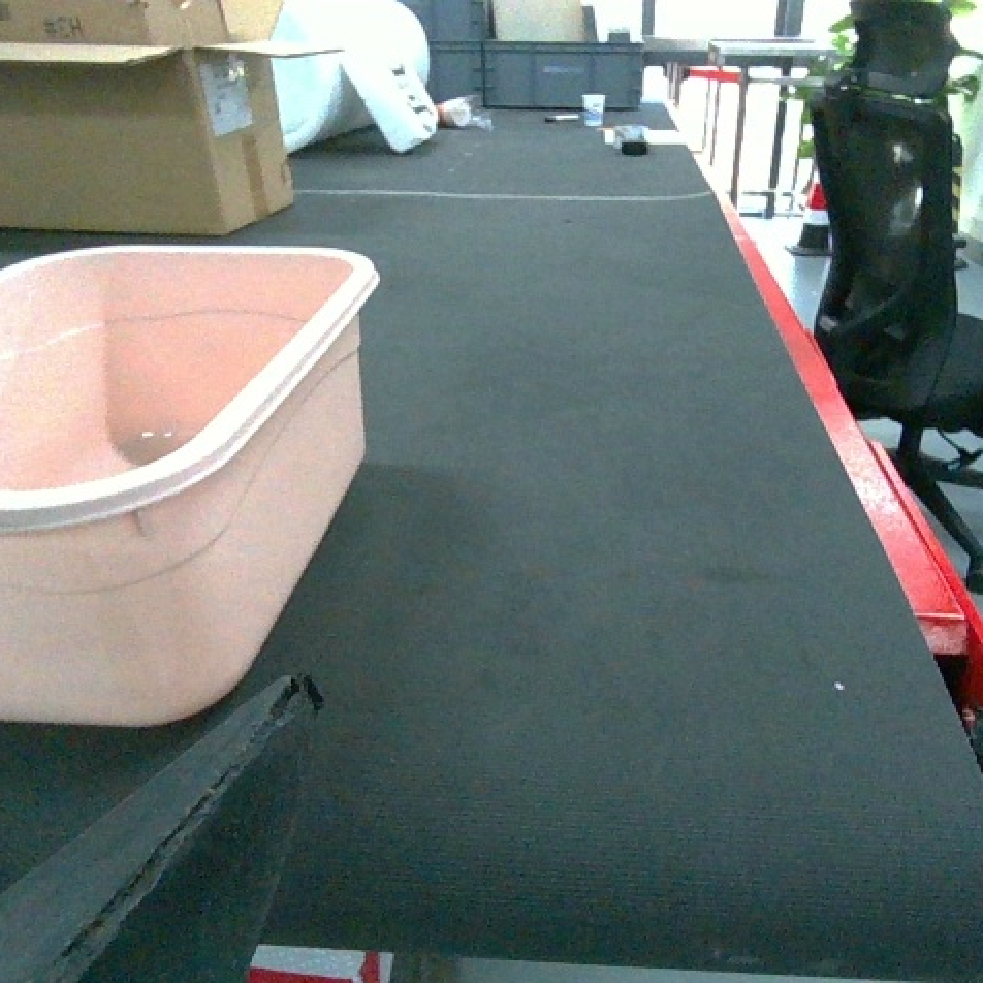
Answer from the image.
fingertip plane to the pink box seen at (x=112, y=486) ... 172 mm.
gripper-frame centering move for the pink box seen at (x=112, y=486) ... Left: 168 mm and down: 64 mm.
